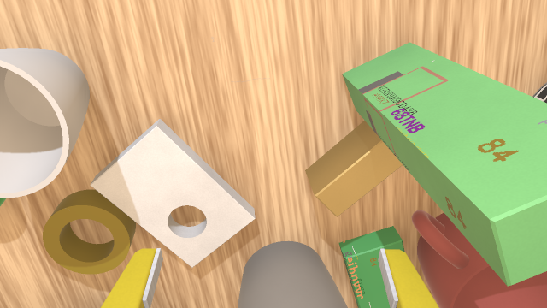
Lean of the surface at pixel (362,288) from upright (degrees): 90
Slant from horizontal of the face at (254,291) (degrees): 84
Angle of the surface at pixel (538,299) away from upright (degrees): 1
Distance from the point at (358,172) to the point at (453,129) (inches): 3.7
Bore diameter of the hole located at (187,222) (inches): 1.0
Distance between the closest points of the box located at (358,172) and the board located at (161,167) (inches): 1.7
